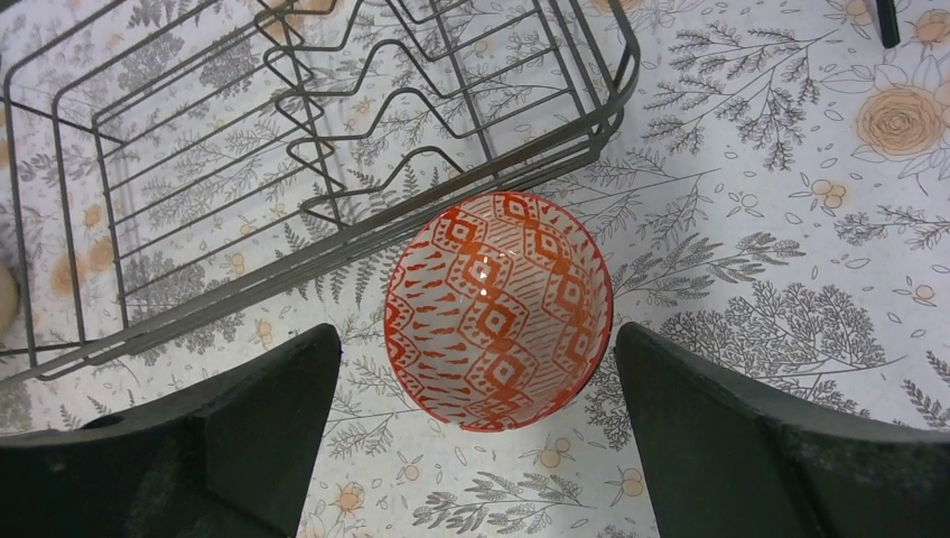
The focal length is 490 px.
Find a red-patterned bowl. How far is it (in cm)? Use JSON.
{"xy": [499, 307], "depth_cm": 27.9}
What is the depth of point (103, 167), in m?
0.422
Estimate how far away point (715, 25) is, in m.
0.294
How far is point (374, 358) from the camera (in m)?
0.326
